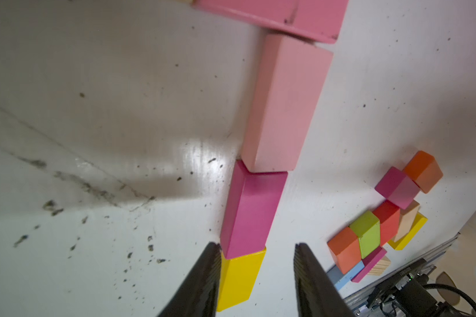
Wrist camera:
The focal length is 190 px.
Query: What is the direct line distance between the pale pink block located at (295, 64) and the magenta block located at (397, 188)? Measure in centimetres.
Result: Estimated: 17.2cm.
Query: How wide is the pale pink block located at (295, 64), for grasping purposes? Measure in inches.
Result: Somewhere near 1.2in.
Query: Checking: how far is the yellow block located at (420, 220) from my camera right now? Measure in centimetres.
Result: The depth is 27.1cm.
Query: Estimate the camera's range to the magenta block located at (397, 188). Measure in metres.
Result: About 0.185m from the camera.
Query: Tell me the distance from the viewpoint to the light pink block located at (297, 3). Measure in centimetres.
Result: It's roughly 7.1cm from the lens.
